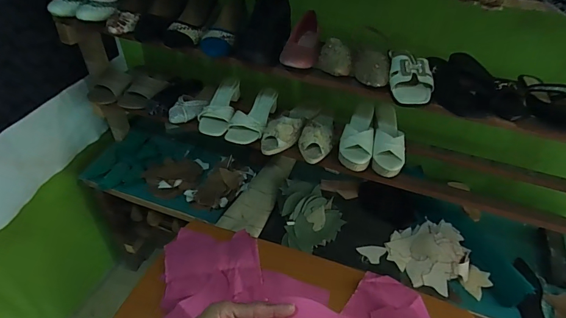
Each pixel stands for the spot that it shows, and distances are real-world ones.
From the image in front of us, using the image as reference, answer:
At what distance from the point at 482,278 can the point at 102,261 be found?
135.5 cm

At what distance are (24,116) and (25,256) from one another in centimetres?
45.7

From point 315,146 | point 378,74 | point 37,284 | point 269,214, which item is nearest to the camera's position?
point 378,74

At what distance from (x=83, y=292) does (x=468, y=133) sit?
4.978ft

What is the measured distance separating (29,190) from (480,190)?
4.686 ft

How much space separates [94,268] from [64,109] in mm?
674

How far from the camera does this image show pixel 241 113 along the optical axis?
996mm

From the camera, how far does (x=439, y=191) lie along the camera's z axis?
126.2 centimetres

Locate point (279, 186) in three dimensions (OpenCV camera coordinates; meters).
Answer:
(-0.012, 0.083, 1.103)

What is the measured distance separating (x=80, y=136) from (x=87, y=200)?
0.789ft

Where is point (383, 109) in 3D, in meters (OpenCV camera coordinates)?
(0.275, -0.136, 0.990)

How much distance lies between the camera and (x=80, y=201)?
1265 millimetres

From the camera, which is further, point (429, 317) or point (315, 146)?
point (315, 146)

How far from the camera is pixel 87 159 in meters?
1.240

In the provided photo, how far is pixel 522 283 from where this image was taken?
36.45 inches

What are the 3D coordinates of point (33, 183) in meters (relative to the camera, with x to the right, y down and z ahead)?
(-0.741, 0.072, 1.071)

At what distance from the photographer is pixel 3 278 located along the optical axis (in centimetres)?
109.1

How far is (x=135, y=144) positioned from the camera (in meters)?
1.286

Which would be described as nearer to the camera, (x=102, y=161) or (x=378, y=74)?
(x=378, y=74)

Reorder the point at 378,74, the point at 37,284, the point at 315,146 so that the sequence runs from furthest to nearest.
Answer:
the point at 37,284, the point at 315,146, the point at 378,74

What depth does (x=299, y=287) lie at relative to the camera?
2.810 feet

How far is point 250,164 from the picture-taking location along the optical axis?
4.275ft

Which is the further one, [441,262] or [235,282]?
[441,262]
